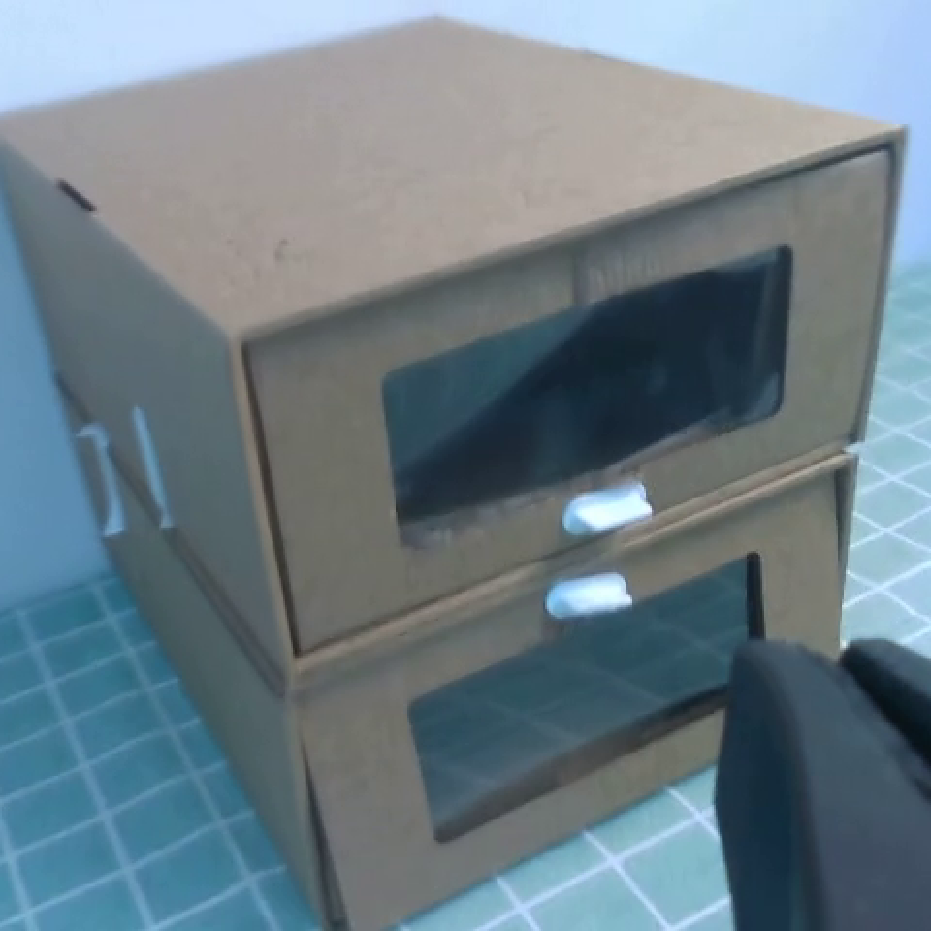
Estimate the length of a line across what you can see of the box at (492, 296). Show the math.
Real size ~ 38.3 cm
Endpoints: (94, 411), (898, 181)
Size in the image = sqrt((898 - 94)**2 + (411 - 181)**2) = 836 px
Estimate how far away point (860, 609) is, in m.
0.65
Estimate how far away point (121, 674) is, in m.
0.69
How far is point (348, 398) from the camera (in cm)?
39.5
